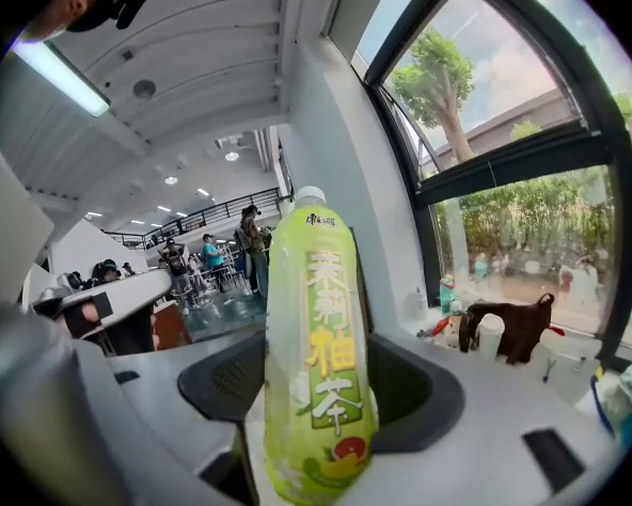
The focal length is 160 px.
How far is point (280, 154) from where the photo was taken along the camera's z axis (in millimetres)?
5781

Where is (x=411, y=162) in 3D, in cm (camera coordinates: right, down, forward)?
(52.0, -49.6, 74.2)

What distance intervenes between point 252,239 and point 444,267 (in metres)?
2.466

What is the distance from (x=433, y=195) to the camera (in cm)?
68.2

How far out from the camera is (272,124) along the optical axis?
5.914 ft

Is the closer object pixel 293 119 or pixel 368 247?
pixel 368 247

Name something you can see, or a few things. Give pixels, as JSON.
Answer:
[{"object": "bottle", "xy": [315, 338]}]

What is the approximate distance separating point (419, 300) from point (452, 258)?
1.258 feet

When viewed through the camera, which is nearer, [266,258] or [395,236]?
[395,236]

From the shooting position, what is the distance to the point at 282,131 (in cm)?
246.4

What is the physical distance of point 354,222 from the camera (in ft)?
3.423

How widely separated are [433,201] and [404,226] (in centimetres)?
20.6

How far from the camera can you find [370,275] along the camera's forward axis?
1034 millimetres

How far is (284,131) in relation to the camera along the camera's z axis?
234.0 cm

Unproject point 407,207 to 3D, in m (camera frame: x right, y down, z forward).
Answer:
(0.501, -0.252, 0.804)

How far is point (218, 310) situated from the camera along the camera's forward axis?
2.528 meters

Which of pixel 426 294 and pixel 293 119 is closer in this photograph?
pixel 426 294

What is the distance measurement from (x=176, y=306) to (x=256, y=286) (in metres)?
1.531
